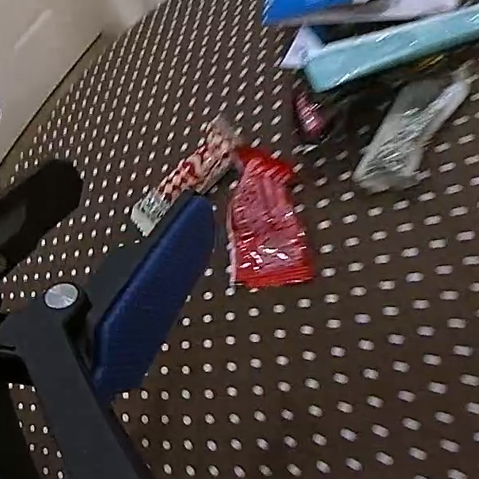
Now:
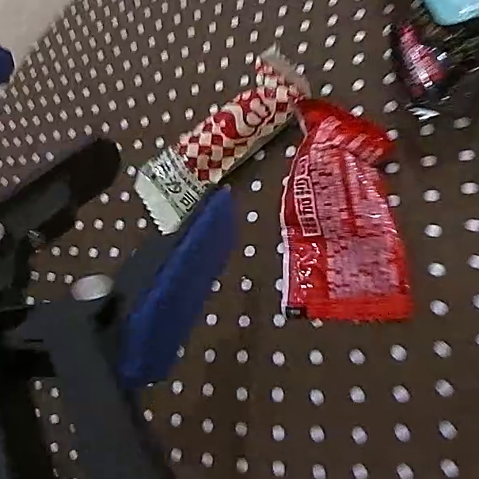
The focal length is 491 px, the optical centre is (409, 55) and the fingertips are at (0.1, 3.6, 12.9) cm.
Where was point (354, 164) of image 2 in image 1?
[270, 184]
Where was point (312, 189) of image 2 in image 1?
[245, 203]
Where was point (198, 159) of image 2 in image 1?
[172, 194]
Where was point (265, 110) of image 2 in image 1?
[215, 157]
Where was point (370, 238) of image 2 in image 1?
[283, 230]
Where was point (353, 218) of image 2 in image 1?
[270, 218]
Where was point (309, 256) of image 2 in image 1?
[247, 246]
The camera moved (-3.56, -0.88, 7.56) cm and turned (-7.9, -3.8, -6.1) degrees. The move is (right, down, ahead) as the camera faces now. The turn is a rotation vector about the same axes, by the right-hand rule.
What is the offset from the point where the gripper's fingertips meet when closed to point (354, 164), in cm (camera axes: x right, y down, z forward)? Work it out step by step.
In image 1: (270, 184)
Lens distortion: too large to triangulate
Estimated depth: about 14.2 cm
Right of the camera = (x - centre x) * depth / focal length = (354 - 409) * 14.2 / 491 = -1.6 cm
Down from the camera = (y - centre y) * depth / focal length = (164 - 55) * 14.2 / 491 = 3.2 cm
From the fingertips = (right, down, depth) - fingertips = (-1.6, 3.2, 14.2) - (0.1, 3.6, 12.9) = (-1.7, -0.4, 1.3) cm
If I closed now, would that point be between the fingertips? maybe
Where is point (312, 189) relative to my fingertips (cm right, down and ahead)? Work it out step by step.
In image 1: (245, 203)
Lens distortion: too large to triangulate
Estimated depth: about 13.8 cm
Right of the camera: about -2.9 cm
Down from the camera: about 3.9 cm
From the fingertips = (right, down, depth) - fingertips = (-2.9, 3.9, 13.8) - (0.1, 3.6, 12.9) = (-3.0, 0.3, 0.9) cm
If I closed now, would that point be between the fingertips? maybe
